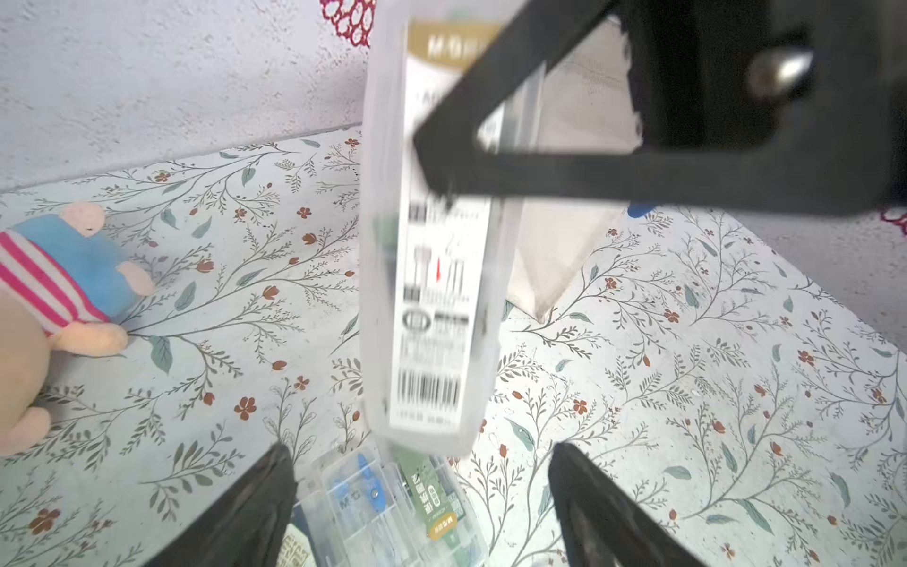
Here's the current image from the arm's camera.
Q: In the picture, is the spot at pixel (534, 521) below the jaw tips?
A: Yes.
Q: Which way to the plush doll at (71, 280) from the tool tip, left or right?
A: Left.
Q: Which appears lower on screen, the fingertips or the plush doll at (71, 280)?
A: The fingertips.
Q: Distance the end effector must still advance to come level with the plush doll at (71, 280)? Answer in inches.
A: Approximately 5.6 in.
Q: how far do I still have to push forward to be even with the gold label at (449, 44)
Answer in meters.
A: Approximately 0.023 m.
